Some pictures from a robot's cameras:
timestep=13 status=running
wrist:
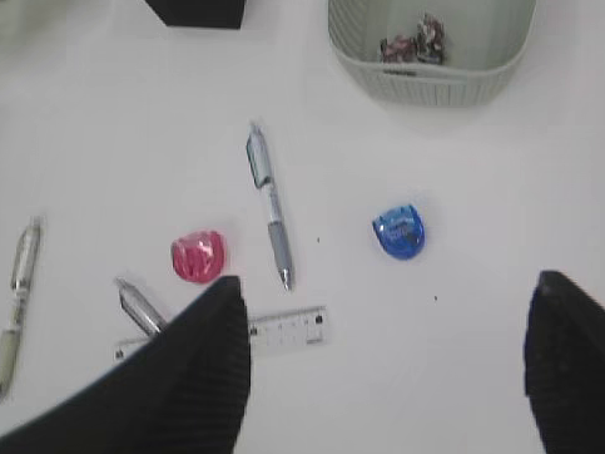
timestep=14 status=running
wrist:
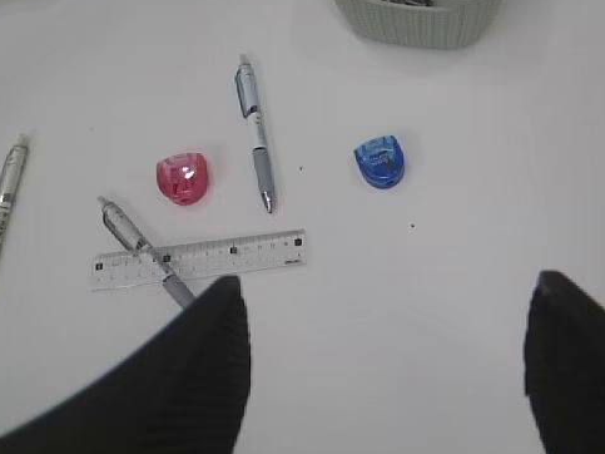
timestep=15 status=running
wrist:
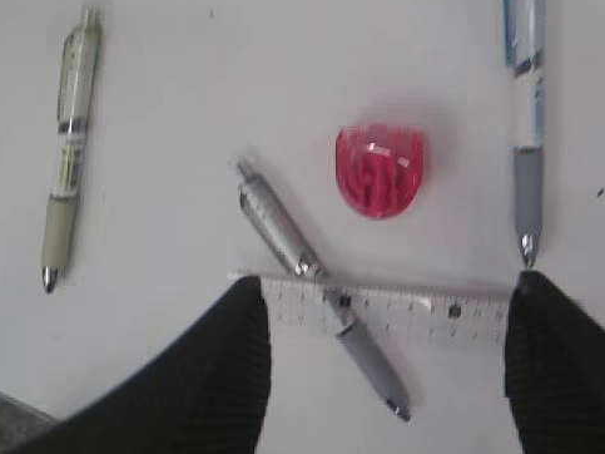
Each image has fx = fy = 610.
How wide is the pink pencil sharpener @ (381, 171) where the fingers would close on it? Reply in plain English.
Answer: A gripper closing on the pink pencil sharpener @ (381, 171) needs an opening of about 37 millimetres.
